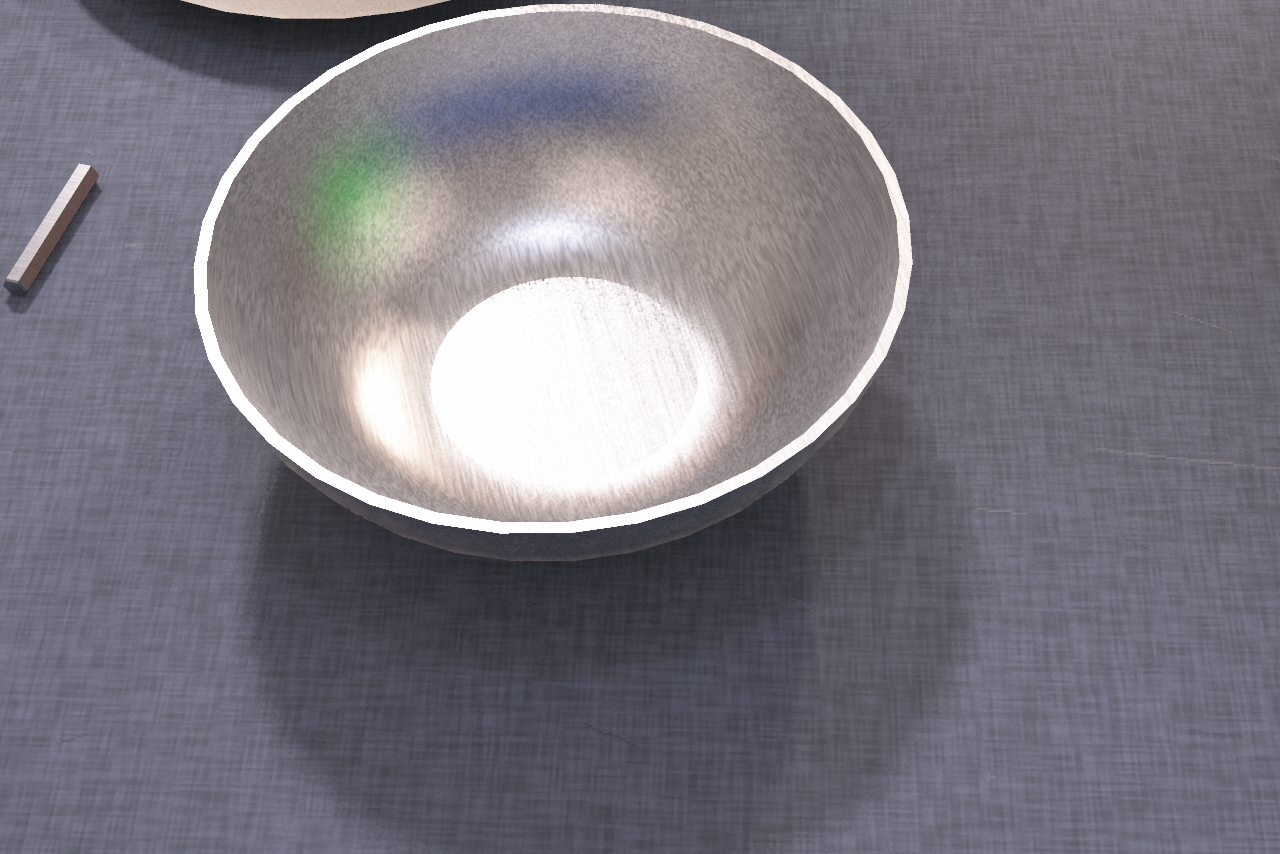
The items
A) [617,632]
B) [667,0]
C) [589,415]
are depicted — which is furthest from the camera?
[667,0]

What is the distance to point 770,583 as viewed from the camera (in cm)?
52.6

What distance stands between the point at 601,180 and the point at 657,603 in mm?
129

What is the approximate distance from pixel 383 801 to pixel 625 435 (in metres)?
0.11

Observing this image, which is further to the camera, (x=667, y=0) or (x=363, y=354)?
(x=667, y=0)

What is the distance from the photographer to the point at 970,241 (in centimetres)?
59.3

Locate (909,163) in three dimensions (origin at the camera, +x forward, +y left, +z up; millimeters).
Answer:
(612, -76, 74)

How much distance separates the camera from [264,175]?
0.55 metres

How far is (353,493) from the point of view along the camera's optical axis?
478 millimetres

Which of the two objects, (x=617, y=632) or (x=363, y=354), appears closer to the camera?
(x=617, y=632)

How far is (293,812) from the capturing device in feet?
1.61

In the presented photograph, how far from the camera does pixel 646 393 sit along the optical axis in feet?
1.83

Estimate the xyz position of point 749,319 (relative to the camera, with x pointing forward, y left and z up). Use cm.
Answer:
(56.7, -2.9, 2.8)

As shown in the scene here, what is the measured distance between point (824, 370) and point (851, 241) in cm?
3.5

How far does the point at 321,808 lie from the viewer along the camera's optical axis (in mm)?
492

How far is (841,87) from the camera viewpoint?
2.075ft

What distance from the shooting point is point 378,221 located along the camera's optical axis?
57.7 cm

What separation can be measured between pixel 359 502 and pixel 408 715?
0.06 meters

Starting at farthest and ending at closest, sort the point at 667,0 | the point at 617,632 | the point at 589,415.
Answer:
1. the point at 667,0
2. the point at 589,415
3. the point at 617,632

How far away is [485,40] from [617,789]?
20.6 cm

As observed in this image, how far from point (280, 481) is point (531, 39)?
0.14m

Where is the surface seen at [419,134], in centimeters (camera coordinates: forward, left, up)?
(58.1, 5.9, 7.8)
